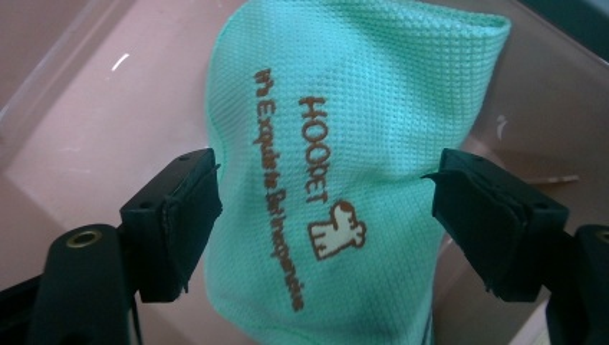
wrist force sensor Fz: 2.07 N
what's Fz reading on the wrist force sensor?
2.07 N
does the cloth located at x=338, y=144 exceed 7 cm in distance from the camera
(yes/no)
yes
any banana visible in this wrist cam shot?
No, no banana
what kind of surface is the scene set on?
A smooth, pale pinkish plastic bin or tray.
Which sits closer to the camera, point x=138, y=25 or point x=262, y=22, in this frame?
point x=262, y=22
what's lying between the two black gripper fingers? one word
Cloth
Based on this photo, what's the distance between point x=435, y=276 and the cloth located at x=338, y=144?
9.2 cm
